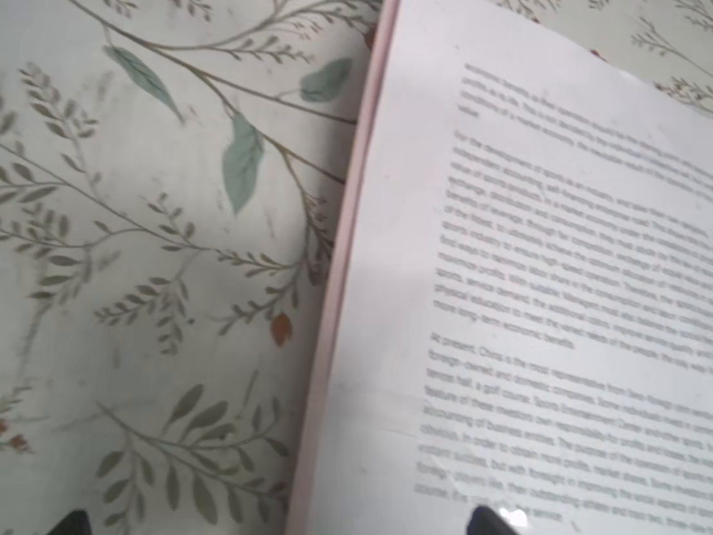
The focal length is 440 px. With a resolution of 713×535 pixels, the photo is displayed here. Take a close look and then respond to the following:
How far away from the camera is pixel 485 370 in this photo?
16.3cm

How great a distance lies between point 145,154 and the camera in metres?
0.15

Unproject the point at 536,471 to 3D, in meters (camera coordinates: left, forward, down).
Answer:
(-0.060, 0.162, 0.066)

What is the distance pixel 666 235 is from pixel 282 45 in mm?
181

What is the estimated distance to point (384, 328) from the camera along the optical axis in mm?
150

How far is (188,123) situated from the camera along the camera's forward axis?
16.0 cm

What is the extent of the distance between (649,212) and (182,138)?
0.647 ft

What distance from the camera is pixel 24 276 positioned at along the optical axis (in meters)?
0.12

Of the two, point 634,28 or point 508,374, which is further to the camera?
point 634,28

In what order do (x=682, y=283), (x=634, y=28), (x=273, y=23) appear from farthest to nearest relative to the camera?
(x=634, y=28), (x=682, y=283), (x=273, y=23)

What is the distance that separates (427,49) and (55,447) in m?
0.18

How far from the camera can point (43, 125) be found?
13.9cm

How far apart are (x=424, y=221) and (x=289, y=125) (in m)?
0.06

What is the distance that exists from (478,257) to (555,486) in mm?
79

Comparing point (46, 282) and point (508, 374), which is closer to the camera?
point (46, 282)

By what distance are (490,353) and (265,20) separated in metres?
0.15

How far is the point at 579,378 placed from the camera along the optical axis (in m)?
0.18

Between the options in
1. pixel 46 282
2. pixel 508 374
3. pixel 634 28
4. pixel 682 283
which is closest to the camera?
pixel 46 282

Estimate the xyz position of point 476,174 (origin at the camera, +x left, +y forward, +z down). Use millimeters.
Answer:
(-44, 179, -33)

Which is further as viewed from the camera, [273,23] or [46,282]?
[273,23]

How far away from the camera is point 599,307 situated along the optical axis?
19.1 cm

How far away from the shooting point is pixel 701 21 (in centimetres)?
29.3

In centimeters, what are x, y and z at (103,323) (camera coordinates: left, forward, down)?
(8.2, 12.9, 1.7)
